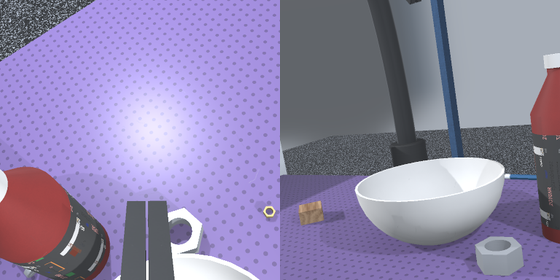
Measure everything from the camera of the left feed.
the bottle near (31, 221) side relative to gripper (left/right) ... left
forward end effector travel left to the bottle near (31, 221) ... 12.2 cm
